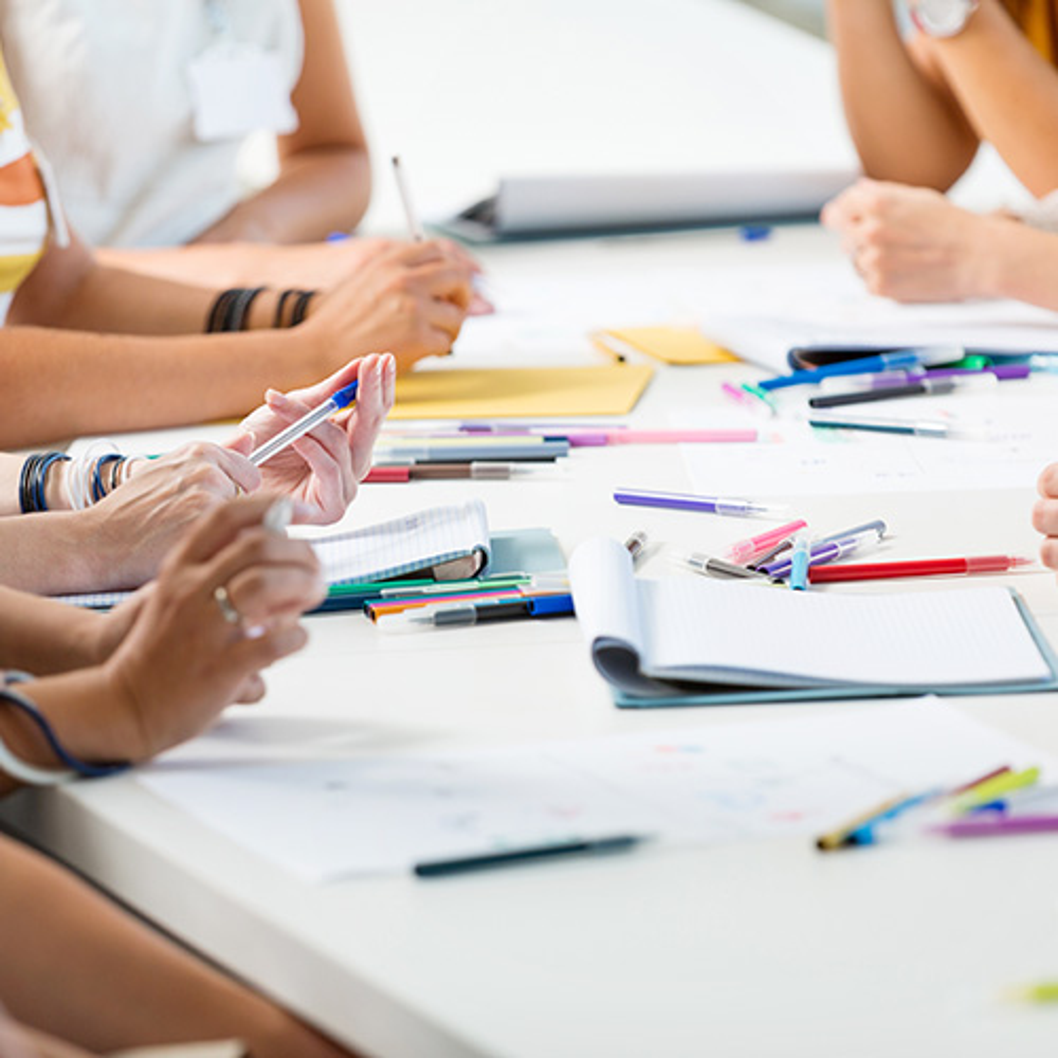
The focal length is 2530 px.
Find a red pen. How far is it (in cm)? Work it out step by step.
Position in the image: (917, 568)
Endpoints: (809, 574), (1033, 561)
Size in the image = √((1033 − 809)² + (574 − 561)²) = 224 px
Physical size ≈ 14.0 cm
Depth = focal length × physical size ÷ size in the image = 2530 × 14.0 ÷ 224 = 158.1 cm
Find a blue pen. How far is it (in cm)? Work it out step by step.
Position in the image: (860, 367)
Endpoints: (758, 384), (951, 352)
Size in the image = √((951 − 758)² + (384 − 352)²) = 196 px
Physical size ≈ 15.6 cm
Depth = focal length × physical size ÷ size in the image = 2530 × 15.6 ÷ 196 = 201.4 cm
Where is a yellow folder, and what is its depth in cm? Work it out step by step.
Position in the image: (521, 392)
Endpoints: (396, 398), (646, 386)
Size in the image = √((646 − 396)² + (398 − 386)²) = 250 px
Physical size ≈ 20.1 cm
Depth = focal length × physical size ÷ size in the image = 2530 × 20.1 ÷ 250 = 203.4 cm
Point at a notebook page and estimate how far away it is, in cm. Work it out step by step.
Position in the image: (836, 633)
Endpoints: (646, 625), (1035, 646)
Size in the image = √((1035 − 646)² + (646 − 625)²) = 390 px
Physical size ≈ 22.4 cm
Depth = focal length × physical size ÷ size in the image = 2530 × 22.4 ÷ 390 = 145.3 cm
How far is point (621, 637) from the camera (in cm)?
139.3
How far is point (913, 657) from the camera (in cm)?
142.9
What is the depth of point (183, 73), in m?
2.656
